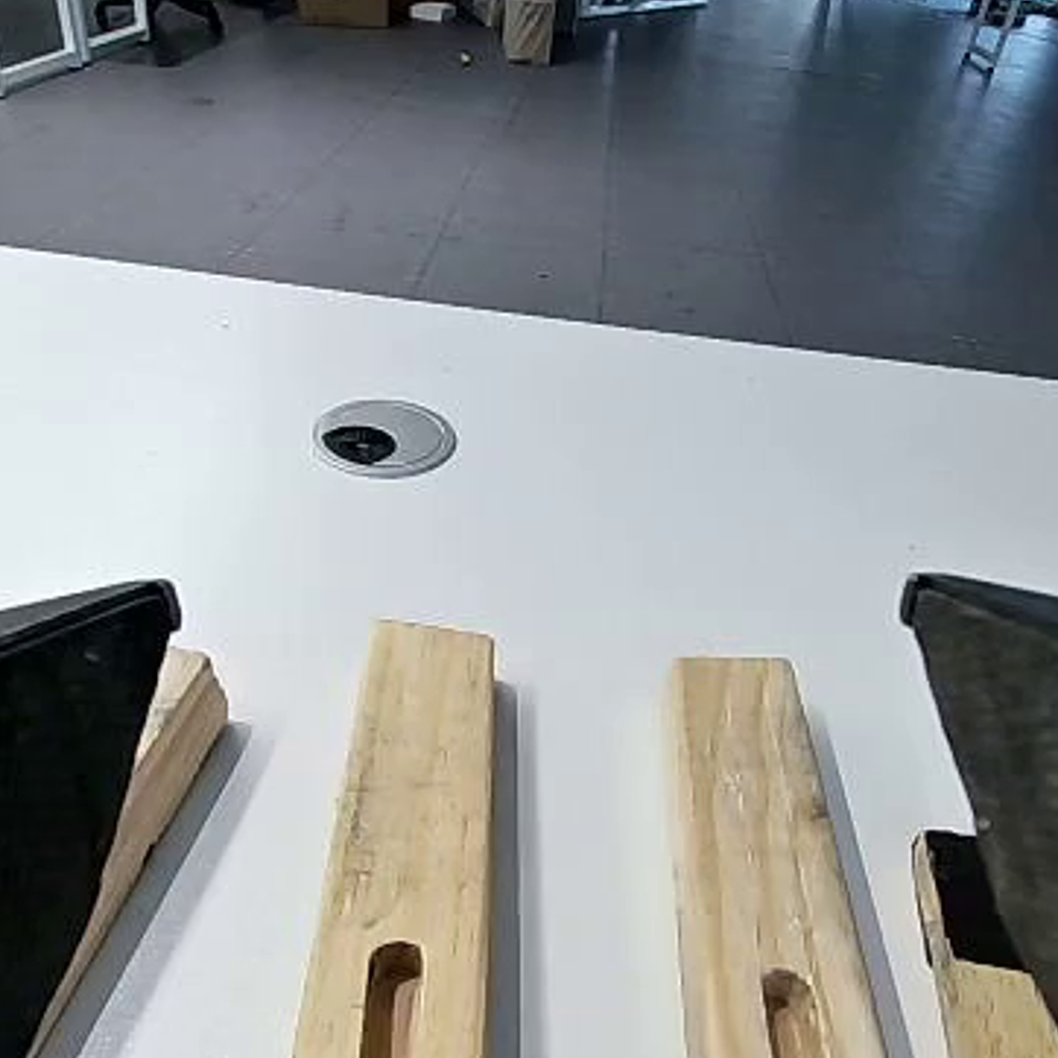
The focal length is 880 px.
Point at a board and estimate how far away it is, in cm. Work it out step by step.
Location: (784, 1056)
Opposite edges: (678, 938), (852, 921)
Size in pixels = sqrt((852 - 678)^2 + (938 - 921)^2) = 175 px
Real size: about 3.8 cm
Distance from the camera = focal length * real size / size in pixels = 880 * 3.8 / 175 = 19.1 cm
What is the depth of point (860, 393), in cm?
43.5
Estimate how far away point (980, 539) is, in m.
0.35
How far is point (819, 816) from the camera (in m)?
0.22
